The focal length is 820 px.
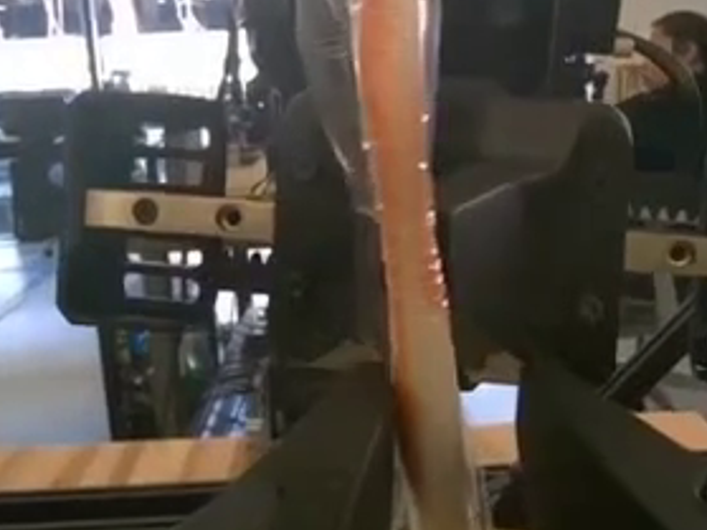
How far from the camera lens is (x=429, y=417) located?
0.10m

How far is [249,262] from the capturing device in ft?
0.65

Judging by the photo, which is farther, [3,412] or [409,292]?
[3,412]

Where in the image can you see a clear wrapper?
(394, 158)

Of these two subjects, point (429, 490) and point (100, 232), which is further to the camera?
point (100, 232)

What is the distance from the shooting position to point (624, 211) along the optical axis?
0.17 metres

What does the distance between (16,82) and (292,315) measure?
461.1 centimetres

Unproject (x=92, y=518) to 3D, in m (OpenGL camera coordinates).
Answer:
(-0.210, -0.204, -0.678)

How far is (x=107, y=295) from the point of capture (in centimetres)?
20.5

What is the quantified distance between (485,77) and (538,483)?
130 mm

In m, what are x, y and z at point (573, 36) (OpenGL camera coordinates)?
(0.054, 0.056, -0.198)

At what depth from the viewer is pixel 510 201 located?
148 millimetres

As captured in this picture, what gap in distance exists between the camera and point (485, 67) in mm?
201

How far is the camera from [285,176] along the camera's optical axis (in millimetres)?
177

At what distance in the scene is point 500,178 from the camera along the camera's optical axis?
150mm

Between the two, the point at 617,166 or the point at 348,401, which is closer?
the point at 348,401
